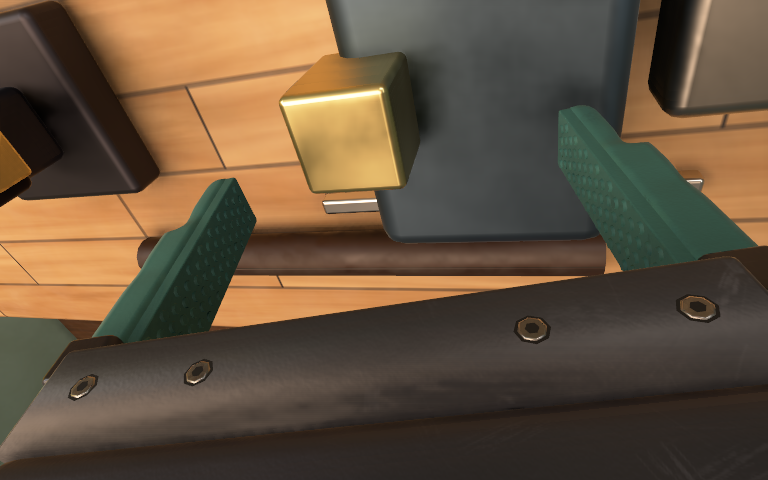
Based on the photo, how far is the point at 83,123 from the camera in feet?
1.183

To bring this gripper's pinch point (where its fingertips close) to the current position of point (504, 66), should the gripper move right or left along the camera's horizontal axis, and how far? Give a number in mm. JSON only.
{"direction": "right", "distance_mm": 41}

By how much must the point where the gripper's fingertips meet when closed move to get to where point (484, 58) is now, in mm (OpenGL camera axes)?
(33, 42, -6)

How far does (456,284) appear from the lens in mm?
442

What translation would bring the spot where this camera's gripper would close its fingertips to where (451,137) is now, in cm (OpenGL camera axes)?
(2.5, 1.8, -2.8)

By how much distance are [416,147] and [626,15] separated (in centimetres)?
8.3

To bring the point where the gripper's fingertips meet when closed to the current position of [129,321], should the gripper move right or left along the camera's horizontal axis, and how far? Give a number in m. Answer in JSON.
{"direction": "left", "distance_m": 0.063}

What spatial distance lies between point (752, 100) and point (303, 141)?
0.180 meters

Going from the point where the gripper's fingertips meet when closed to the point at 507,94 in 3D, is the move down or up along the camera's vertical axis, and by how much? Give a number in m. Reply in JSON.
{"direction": "up", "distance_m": 0.031}

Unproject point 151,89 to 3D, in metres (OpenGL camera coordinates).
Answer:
(-0.201, 0.130, -0.372)

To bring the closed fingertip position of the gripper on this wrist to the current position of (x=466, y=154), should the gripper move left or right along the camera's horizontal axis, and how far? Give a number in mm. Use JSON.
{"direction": "right", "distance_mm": 32}

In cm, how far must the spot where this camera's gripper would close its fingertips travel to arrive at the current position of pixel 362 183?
1.5

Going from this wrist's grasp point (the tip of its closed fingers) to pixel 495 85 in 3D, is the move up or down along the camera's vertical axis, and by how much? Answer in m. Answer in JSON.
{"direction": "up", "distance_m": 0.034}

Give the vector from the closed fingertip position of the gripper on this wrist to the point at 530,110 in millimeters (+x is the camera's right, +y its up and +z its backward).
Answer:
(53, 25, -14)

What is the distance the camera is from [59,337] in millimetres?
2512

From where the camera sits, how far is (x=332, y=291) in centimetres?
49.1

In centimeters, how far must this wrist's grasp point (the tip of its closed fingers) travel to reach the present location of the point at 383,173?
0.6

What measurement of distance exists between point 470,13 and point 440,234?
0.099 meters

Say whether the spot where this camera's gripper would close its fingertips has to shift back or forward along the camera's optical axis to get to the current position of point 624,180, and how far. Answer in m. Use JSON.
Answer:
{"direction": "back", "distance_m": 0.050}

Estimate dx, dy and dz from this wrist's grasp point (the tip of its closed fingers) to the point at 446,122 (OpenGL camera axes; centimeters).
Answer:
(2.2, 2.3, -2.4)
